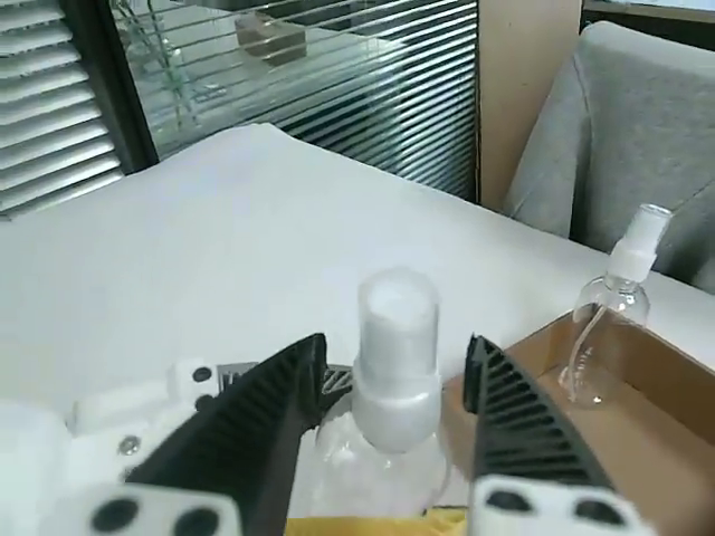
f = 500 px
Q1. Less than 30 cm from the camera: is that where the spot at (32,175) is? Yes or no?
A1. no

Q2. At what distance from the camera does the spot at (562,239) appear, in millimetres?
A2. 530 mm

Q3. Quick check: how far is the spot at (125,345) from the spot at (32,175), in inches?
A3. 12.6 in

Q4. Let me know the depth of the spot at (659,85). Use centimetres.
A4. 42.8 cm

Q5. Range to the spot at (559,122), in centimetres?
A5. 50.8 cm

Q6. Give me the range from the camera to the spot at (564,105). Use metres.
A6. 0.498 m

